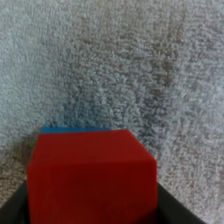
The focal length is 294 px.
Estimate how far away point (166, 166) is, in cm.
17.8
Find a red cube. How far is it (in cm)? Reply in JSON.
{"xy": [91, 181], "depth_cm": 8.4}
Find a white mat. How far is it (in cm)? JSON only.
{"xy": [107, 54], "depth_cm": 16.7}
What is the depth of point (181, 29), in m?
0.167
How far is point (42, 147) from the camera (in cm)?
10.3
